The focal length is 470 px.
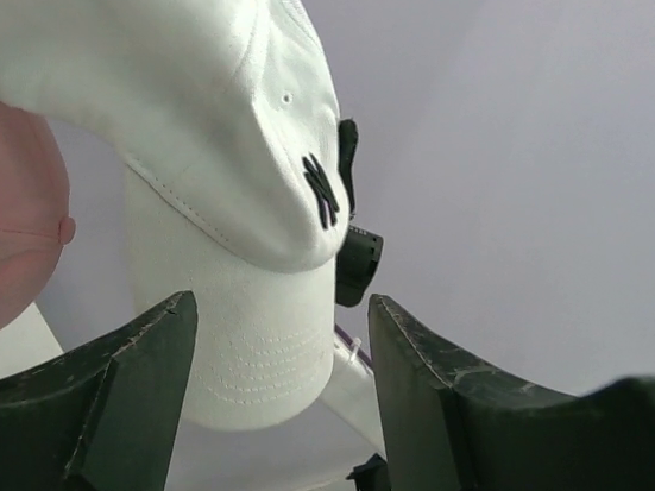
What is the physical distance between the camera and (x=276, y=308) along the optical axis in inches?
7.98

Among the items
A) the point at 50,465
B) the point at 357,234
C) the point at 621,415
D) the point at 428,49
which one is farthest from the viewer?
the point at 428,49

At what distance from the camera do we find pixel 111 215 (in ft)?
2.011

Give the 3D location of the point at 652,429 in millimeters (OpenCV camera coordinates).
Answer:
(24, 14, 36)

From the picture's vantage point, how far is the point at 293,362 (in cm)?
21.5

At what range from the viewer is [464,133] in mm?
639

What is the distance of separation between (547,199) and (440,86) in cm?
23.7

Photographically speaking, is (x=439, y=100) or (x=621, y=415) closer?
(x=621, y=415)

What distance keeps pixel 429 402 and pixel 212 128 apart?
12.9 centimetres

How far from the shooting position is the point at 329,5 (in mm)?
559

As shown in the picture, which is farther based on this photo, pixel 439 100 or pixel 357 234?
pixel 439 100

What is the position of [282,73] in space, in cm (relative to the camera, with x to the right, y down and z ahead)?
(-1.9, -7.1, 19.2)

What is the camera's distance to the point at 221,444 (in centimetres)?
77.1

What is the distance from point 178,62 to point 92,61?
34mm

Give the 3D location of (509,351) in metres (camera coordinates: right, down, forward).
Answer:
(0.300, 0.175, 0.787)

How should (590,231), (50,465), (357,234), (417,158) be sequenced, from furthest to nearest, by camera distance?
(590,231), (417,158), (357,234), (50,465)

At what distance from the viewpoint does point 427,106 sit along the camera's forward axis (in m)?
0.618

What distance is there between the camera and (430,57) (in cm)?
59.5

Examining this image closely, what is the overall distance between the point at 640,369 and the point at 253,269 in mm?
887

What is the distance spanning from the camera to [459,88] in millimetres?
615

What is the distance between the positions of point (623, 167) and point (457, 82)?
0.945 feet

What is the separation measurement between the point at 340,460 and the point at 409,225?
443 millimetres

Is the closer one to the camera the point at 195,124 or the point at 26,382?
the point at 26,382
